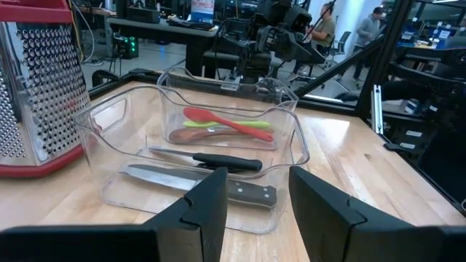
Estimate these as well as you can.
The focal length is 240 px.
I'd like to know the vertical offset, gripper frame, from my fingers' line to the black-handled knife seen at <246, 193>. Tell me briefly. 0.123 m down relative to the gripper axis.
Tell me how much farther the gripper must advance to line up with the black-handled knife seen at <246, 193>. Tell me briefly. That'd be 0.167 m.
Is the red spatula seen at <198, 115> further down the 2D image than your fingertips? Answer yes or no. No.
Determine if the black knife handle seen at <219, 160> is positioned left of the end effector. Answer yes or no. Yes.
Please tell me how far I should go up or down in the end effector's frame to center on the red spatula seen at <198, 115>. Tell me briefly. It's 0.079 m down.
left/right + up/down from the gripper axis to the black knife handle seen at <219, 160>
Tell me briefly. Go 0.034 m left and 0.104 m down.
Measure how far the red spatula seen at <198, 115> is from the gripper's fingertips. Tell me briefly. 0.406 m.
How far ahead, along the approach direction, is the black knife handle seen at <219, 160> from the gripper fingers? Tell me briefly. That'd be 0.223 m.
